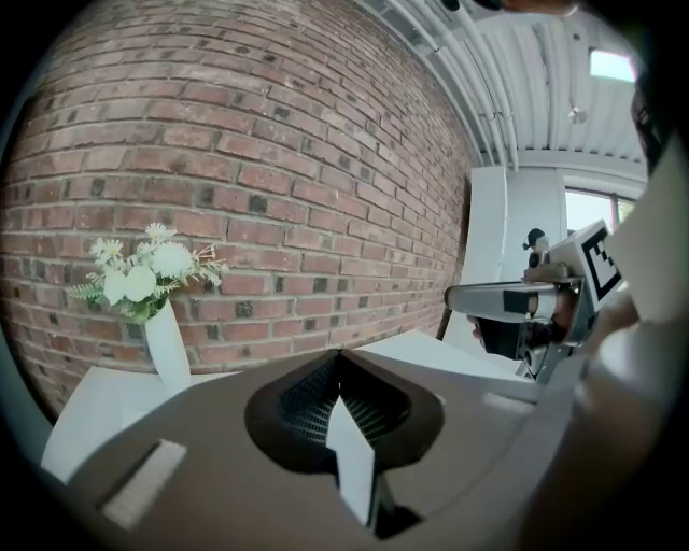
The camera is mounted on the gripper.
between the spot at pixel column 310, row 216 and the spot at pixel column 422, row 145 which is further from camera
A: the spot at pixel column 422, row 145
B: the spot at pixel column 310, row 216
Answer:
A
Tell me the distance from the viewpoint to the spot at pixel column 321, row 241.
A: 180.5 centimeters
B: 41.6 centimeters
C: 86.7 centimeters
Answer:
B
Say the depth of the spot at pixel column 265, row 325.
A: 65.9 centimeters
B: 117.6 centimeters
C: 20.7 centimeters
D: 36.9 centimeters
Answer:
D
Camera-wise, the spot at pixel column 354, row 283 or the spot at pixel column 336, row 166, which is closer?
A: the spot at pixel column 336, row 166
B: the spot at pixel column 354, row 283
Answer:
A
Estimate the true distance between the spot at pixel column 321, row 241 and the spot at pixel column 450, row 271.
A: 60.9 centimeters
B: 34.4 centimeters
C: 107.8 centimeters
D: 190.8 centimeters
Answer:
C
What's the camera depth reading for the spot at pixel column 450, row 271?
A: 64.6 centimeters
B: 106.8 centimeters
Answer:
B
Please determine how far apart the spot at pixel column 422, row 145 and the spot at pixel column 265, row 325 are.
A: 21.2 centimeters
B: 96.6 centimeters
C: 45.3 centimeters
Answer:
B
